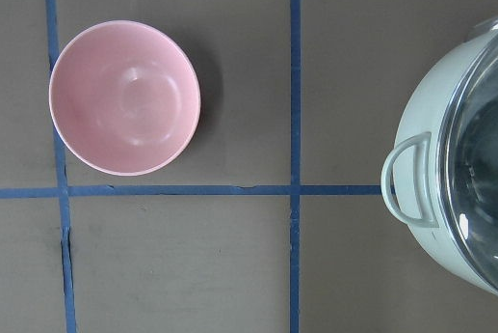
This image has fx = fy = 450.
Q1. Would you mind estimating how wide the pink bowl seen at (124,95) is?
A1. ~134 millimetres

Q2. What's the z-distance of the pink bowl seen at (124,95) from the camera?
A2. ~441 millimetres

